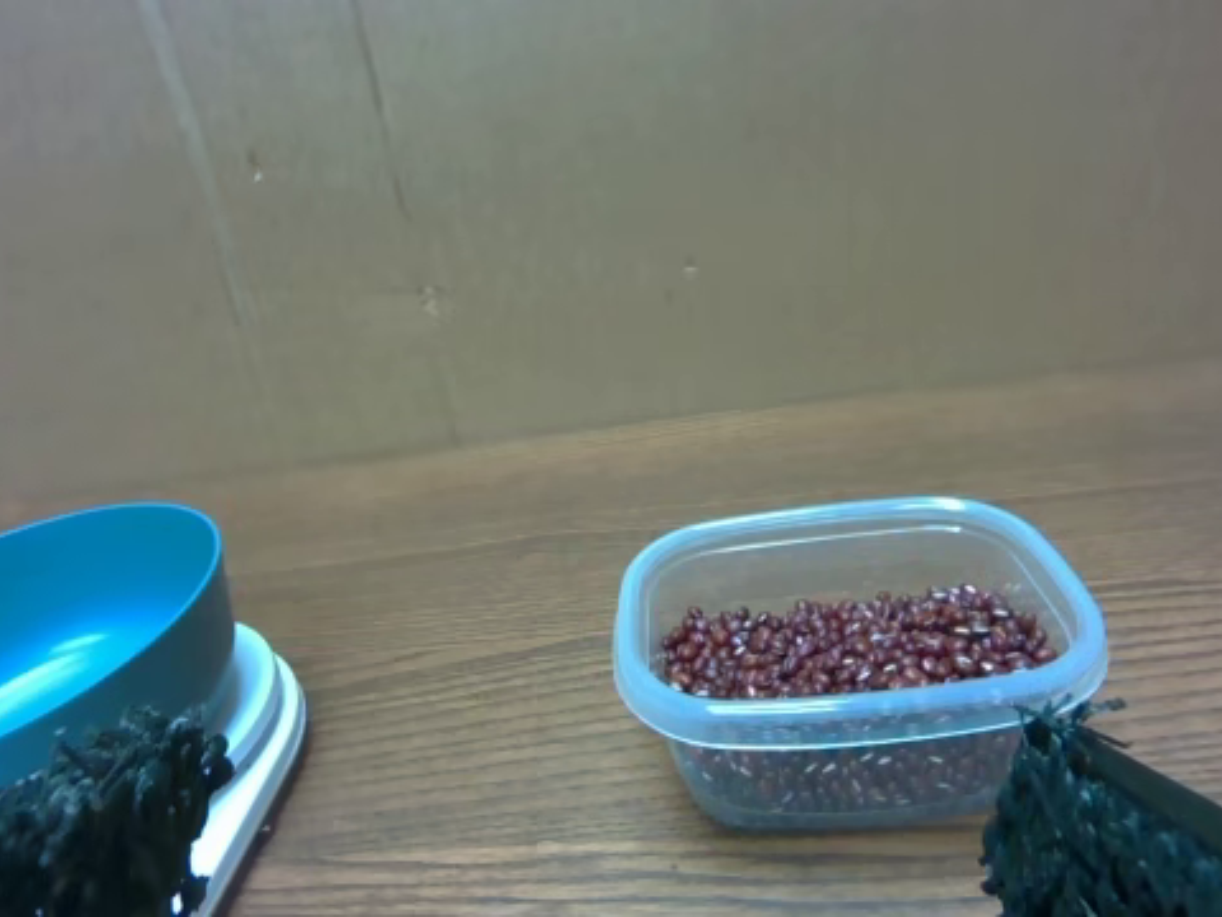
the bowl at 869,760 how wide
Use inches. 6.0 in
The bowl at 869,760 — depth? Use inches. 10.2 in
